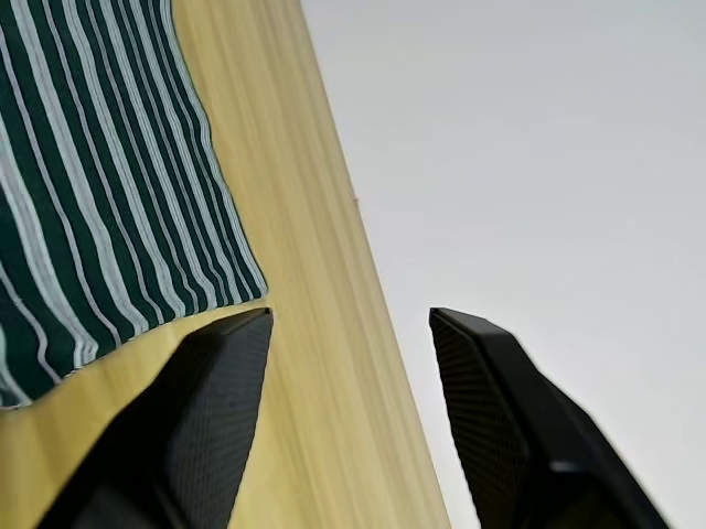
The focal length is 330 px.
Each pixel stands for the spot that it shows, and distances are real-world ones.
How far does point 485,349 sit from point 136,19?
36.9 cm

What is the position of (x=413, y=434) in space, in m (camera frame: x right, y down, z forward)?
(0.117, 0.295, 0.658)

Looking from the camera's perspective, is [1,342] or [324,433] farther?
[324,433]

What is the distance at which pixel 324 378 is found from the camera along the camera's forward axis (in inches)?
15.80

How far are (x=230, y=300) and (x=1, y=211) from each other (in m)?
0.152

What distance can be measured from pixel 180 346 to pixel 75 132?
0.656 feet

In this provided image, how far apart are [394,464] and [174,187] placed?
0.496m

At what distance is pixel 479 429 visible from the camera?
0.224 feet

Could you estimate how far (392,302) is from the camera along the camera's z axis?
2.484ft

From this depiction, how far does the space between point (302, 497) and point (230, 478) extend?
0.881ft

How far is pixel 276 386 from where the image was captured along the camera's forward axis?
30.9cm

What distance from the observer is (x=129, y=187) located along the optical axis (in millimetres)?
219

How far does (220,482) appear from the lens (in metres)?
0.069

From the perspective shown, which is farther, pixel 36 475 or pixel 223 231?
pixel 223 231

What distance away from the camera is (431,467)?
2.347 ft

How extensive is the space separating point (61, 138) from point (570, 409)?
257mm

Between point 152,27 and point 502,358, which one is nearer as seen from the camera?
point 502,358

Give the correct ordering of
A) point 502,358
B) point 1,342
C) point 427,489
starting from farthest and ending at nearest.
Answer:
point 427,489 > point 1,342 > point 502,358

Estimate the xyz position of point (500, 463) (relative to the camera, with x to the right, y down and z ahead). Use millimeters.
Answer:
(27, 32, 61)

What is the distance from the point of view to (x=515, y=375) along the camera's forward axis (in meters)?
0.063

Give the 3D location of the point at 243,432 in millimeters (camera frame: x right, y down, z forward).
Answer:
(-27, 36, 81)

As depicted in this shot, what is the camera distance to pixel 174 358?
69mm

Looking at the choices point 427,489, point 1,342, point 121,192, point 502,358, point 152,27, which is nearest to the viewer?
point 502,358
